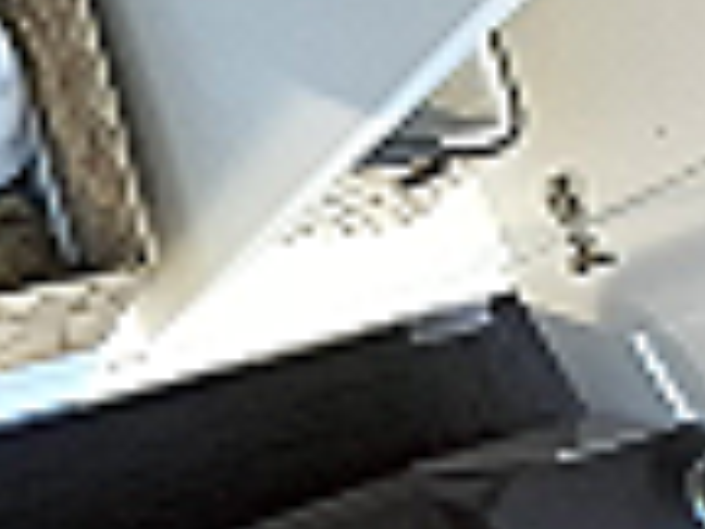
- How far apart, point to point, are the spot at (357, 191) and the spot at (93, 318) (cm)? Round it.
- 32 cm
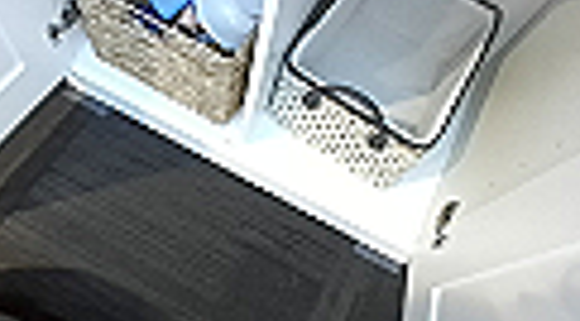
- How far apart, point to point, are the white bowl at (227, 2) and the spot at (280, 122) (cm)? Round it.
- 24 cm
